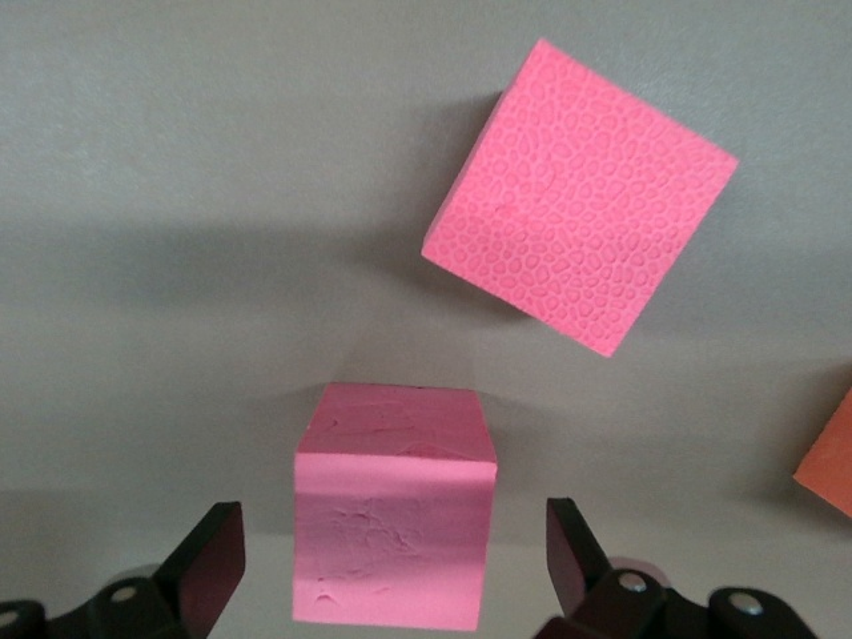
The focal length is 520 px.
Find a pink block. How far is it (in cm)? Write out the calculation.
Position in the image: (581, 193)
Edge pixels: (512, 304), (638, 99)
Size in the image = sqrt((638 - 512)^2 + (304 - 99)^2) = 241 px
Physical size: about 5.9 cm
Distance from the camera = focal length * physical size / size in the image = 520 * 5.9 / 241 = 12.7 cm
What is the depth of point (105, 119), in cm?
18.1
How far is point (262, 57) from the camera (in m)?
0.177
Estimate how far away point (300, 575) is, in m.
0.152
